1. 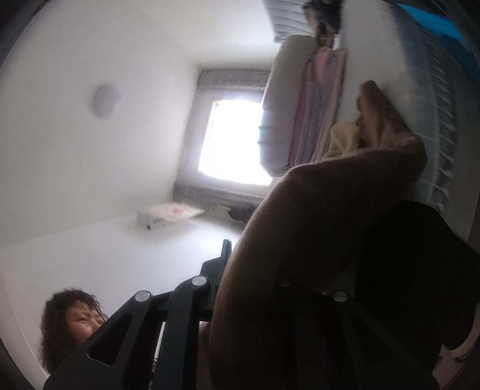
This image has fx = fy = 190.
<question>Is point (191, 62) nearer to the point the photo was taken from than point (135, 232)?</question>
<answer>nope</answer>
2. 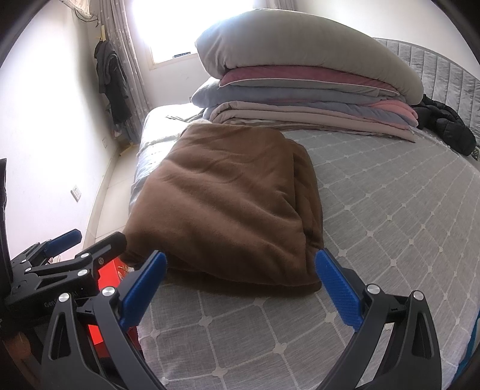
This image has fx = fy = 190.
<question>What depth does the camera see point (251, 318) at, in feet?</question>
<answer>0.6 feet</answer>
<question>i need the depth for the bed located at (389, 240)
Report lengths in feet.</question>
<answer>0.7 feet</answer>
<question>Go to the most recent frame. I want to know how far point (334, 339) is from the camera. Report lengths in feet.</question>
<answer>0.5 feet</answer>
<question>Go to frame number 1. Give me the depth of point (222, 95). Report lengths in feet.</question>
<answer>10.7 feet</answer>
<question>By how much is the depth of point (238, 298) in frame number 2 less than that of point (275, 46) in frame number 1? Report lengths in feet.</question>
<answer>6.4 feet</answer>
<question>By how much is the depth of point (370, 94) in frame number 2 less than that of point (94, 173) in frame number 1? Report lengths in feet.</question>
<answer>4.4 feet</answer>
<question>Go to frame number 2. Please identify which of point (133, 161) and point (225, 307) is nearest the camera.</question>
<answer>point (225, 307)</answer>
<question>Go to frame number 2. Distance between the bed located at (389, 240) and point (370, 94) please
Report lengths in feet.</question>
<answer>1.8 feet</answer>
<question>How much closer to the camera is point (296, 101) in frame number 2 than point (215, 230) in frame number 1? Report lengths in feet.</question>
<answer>7.5 feet</answer>
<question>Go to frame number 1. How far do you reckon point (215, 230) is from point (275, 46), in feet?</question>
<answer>10.2 feet</answer>
